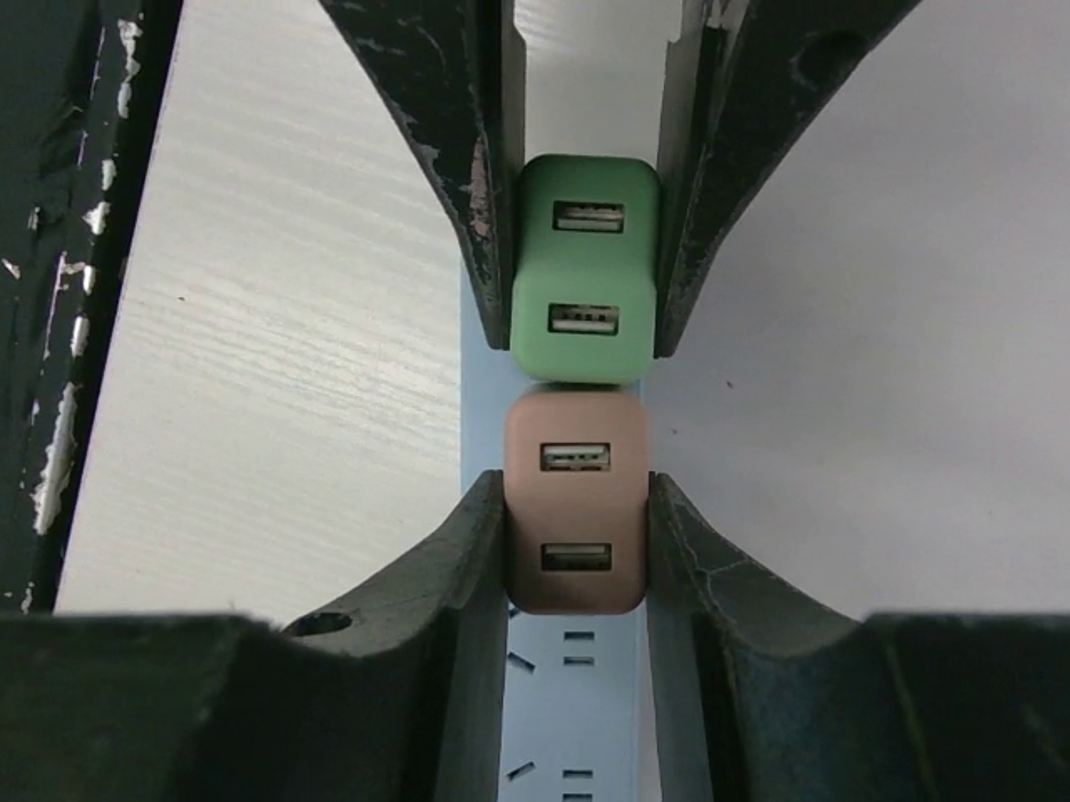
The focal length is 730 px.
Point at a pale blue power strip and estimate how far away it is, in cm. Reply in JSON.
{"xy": [572, 702], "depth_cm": 17.2}
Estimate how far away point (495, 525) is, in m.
0.113
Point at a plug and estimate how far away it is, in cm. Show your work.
Position in the image: (582, 284)
Opposite edges: (580, 381), (590, 157)
Apparent size = √((590 - 580)² + (381 - 157)²) = 224 px
Physical size ≈ 3.9 cm
Distance = focal length × physical size / apparent size = 730 × 3.9 / 224 = 12.7 cm
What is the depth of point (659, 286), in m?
0.131
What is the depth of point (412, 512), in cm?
21.2
